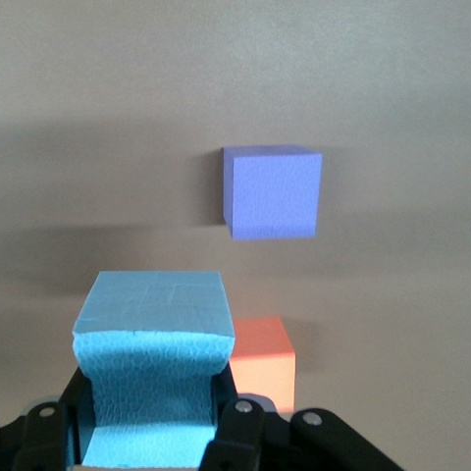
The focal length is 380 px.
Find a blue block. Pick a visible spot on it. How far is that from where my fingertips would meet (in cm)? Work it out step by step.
Where the fingertips would meet: at (155, 375), depth ≈ 16.4 cm
Blue block: at (154, 333), depth ≈ 13.2 cm
Forward = object depth - fingertip depth = 13.2 - 16.4 = -3.2 cm
Right of the fingertips ≈ 0.2 cm
Down from the fingertips ≈ -2.6 cm
Total distance = sqrt(forward^2 + right^2 + down^2) = sqrt((-3.2)^2 + 0.2^2 + (-2.6)^2) = 4.1 cm
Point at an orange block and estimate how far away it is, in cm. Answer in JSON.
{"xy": [263, 353], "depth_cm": 32.4}
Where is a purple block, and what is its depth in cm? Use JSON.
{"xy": [270, 181], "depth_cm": 25.7}
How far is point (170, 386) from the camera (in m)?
0.14
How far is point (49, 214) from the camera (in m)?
0.33
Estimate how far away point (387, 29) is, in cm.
27.9
